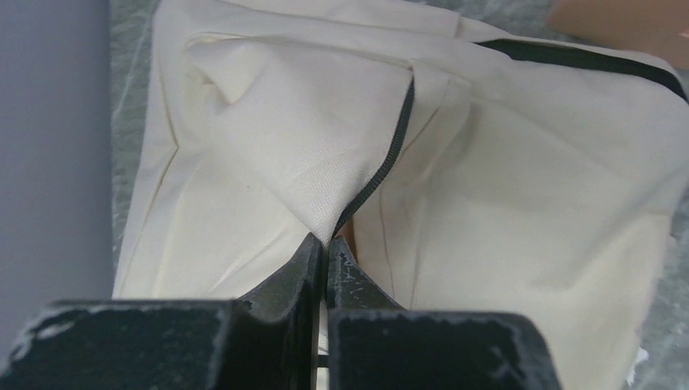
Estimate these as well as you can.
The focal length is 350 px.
In this picture, how far from the camera is pixel (610,39), in centimetres? No need to be exact. -> ~28cm
Need to know the nearer one: pixel (405,36) or pixel (95,18). -> pixel (405,36)
What is the distance between the camera and pixel (615,244), in centimetres? No need to be exact. -> ~23cm
Check which of pixel (181,290) and pixel (537,147) is farther from the camera. -> pixel (181,290)
Measure how far pixel (615,244) and pixel (95,18) are from each other. (Unit: centimetres) No need to be exact. -> ~52cm
What's the distance to pixel (665,165) from the camera position, in centimetres? No need to be exact. -> ~21cm
